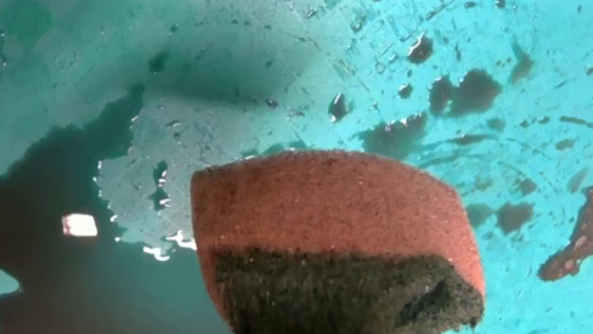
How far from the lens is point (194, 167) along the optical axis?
18.0 centimetres

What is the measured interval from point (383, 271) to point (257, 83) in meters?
0.112

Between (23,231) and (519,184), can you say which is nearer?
(23,231)

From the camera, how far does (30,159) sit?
0.166 m

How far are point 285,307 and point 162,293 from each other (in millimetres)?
151

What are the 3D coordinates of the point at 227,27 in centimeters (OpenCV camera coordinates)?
(-2.3, -4.6, 15.9)

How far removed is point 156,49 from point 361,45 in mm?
72

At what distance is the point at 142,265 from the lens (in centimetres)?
19.7

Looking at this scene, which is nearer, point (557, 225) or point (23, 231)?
point (23, 231)

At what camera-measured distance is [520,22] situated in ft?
0.593

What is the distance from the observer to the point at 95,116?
0.163 metres

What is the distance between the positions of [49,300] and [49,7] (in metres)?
0.120

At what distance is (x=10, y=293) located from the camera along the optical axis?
0.621ft

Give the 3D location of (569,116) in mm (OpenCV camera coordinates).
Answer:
(123, -23, 208)

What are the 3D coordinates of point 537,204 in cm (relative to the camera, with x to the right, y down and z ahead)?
(12.2, 1.9, 23.0)

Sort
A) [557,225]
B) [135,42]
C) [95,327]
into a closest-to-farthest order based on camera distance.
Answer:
[135,42], [95,327], [557,225]

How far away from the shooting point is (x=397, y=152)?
0.647ft

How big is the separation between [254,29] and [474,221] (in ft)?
0.464

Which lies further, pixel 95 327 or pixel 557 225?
pixel 557 225

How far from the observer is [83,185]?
6.87 inches

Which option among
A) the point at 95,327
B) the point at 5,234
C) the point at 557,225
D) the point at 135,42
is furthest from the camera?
the point at 557,225

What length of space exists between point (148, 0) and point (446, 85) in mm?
114

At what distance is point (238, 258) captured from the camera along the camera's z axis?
73 mm
